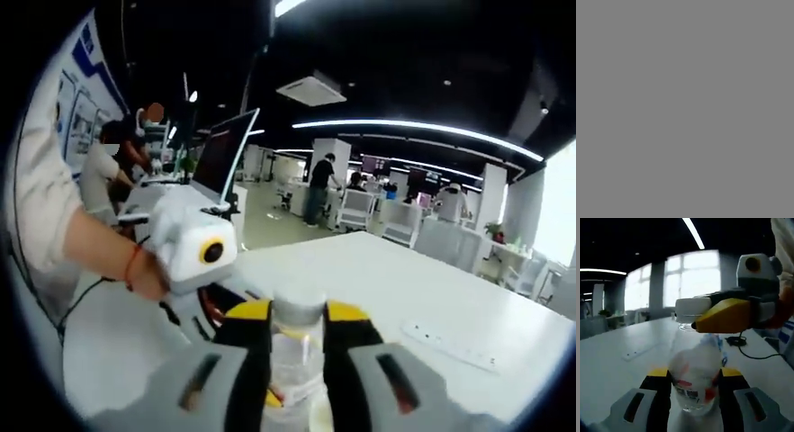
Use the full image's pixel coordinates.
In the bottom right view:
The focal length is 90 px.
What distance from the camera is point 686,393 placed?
0.276 ft

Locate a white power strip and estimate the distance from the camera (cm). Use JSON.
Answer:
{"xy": [635, 352], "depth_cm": 33.1}

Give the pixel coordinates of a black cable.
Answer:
[750,357]

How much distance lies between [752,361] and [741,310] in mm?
302

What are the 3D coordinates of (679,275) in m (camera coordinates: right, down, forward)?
(-0.236, -1.486, 2.582)

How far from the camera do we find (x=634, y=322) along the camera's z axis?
2.673 meters

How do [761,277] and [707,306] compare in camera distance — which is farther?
[761,277]

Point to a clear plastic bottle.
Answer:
(694, 363)

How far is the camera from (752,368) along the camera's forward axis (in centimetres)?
21.9

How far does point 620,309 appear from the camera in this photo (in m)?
3.771

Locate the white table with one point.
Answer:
[593, 374]

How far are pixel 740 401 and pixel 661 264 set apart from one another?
353.8 cm

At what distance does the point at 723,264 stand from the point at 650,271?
8.177 ft

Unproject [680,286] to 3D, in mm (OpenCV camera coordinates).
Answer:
(-199, -1151, 2632)

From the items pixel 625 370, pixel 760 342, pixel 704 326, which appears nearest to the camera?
pixel 704 326

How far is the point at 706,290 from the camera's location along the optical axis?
7.843 feet

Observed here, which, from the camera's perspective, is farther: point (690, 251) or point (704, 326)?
point (690, 251)

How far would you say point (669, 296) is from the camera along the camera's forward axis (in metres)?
2.829

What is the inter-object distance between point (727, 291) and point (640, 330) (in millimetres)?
715

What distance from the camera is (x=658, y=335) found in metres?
0.565

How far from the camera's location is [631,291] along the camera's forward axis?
3416 millimetres
